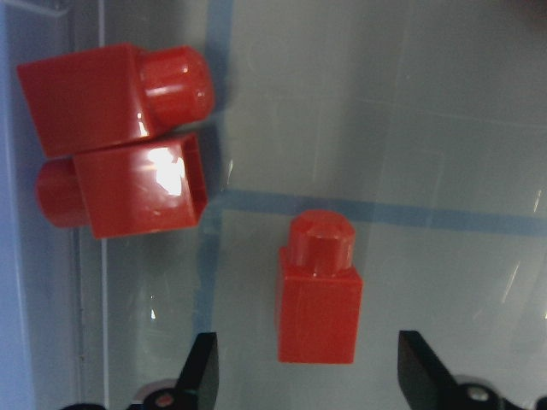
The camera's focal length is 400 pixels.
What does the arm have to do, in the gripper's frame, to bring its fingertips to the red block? Right 0.4 centimetres, up 2.5 centimetres, back 0.7 centimetres.
